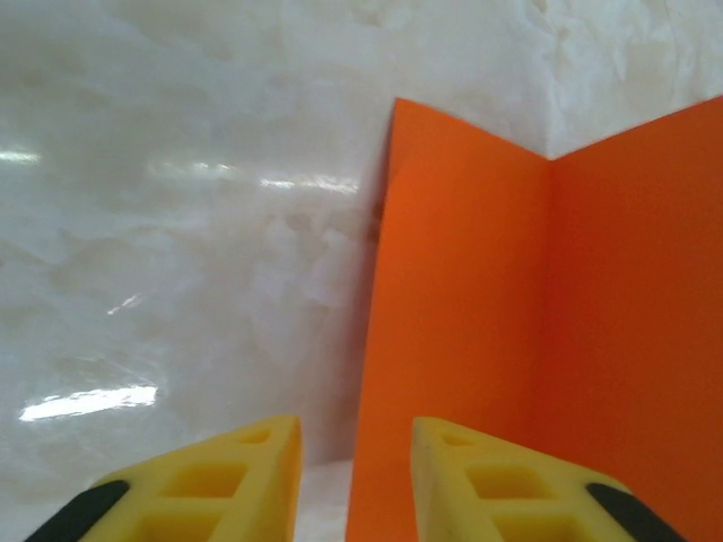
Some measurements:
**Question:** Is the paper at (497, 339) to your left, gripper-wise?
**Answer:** no

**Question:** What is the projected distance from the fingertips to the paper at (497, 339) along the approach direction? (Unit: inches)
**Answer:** To be level with the paper at (497, 339), the gripper must still advance 3.5 in.

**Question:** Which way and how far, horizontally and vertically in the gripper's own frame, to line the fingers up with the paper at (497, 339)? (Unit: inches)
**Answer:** The sideways and vertical offset from the gripper's axis to the paper at (497, 339) is 2.4 in to the right and 1.4 in down.

